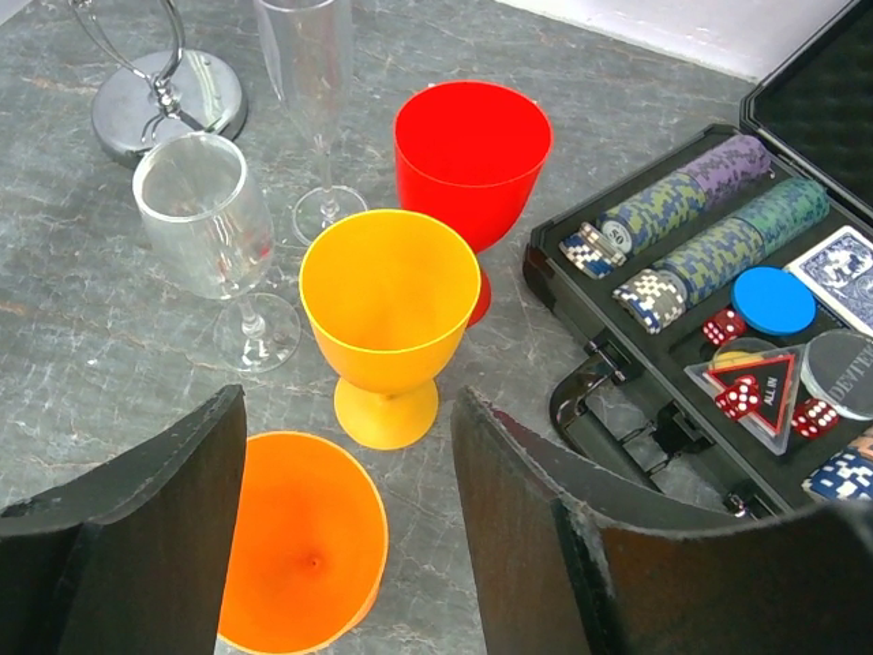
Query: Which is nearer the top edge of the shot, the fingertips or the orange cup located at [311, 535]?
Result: The fingertips
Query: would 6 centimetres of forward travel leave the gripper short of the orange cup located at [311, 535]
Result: No
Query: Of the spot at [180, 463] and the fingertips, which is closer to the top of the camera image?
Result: The fingertips
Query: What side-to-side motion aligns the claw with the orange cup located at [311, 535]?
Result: 22 millimetres left
